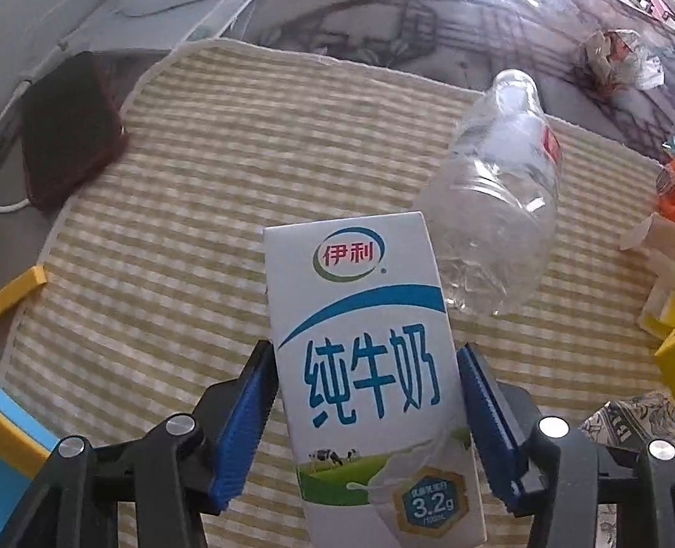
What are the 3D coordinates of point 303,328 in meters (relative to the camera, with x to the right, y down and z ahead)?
(-0.010, 0.015, 0.108)

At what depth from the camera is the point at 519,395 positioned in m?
0.088

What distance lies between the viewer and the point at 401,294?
0.367 ft

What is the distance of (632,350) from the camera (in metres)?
0.174

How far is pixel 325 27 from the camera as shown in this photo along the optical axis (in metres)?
0.278

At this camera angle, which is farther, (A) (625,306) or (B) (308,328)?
(A) (625,306)

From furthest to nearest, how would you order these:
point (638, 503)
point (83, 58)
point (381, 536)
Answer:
point (83, 58) → point (381, 536) → point (638, 503)

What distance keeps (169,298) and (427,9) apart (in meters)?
0.333

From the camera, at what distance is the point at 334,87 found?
0.243 metres

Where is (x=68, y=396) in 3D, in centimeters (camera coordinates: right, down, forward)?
(-13.9, 6.4, 15.8)

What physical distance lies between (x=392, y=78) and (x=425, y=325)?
20.6 centimetres

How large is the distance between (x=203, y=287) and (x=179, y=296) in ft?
0.043

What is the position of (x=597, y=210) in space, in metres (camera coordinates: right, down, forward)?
(0.169, -0.040, 0.211)

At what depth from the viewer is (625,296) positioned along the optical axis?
187 mm

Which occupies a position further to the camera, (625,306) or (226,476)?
(625,306)

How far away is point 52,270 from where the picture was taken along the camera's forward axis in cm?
18.4

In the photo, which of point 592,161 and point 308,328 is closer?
point 308,328

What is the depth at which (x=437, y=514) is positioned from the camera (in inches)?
3.69

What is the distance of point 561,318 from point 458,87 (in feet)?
0.583

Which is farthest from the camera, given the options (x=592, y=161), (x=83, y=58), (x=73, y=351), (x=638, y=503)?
(x=83, y=58)

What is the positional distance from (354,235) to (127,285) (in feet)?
0.442

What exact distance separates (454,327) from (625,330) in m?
0.110

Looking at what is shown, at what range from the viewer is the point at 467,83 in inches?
10.02
